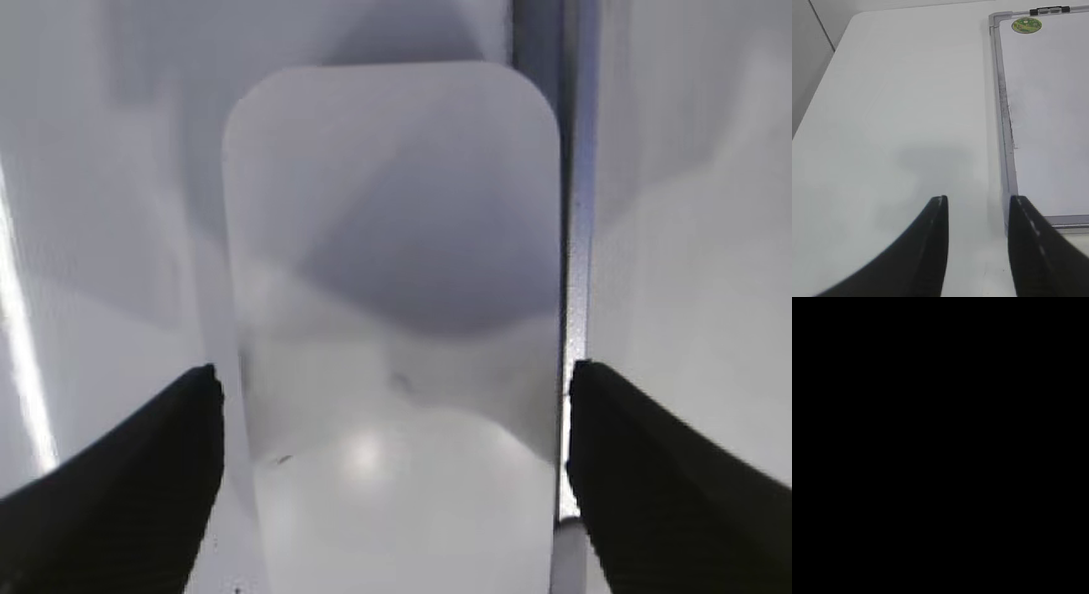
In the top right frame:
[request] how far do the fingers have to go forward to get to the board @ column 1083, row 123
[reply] Looks like 30.0 cm.
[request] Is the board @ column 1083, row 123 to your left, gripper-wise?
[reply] no
